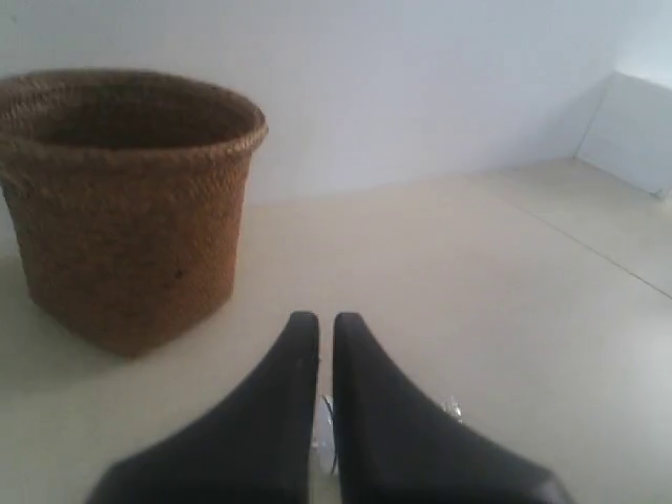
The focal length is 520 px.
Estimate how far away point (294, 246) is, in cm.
72.8
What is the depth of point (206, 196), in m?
0.460
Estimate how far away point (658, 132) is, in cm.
104.6
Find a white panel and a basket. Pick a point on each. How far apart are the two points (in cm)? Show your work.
White panel: at (630, 125), depth ~ 109.0 cm
Basket: at (127, 209), depth ~ 43.1 cm
Gap across the image ~ 81.4 cm
Depth gap = 109.0 - 43.1 = 65.9 cm
Straight-line distance = sqrt(gap across the image**2 + depth gap**2) = sqrt(81.4**2 + 65.9**2) = 104.7 cm
